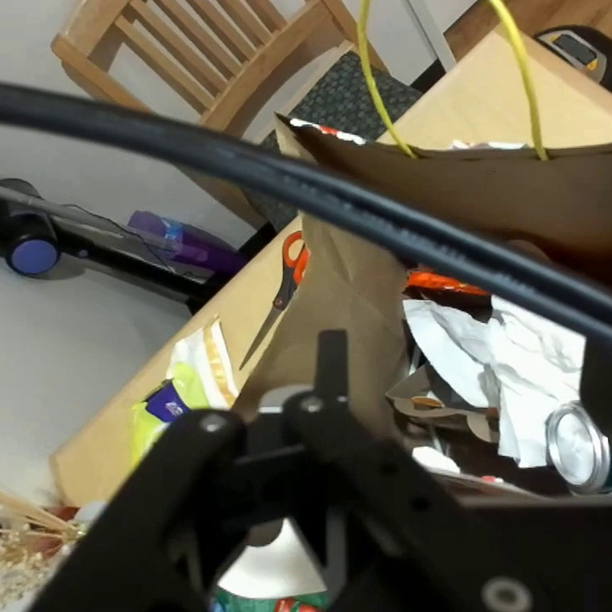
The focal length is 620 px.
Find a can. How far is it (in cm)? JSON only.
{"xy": [585, 461], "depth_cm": 37.6}
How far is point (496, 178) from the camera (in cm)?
35.2
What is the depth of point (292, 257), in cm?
82.8
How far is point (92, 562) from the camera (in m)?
0.083
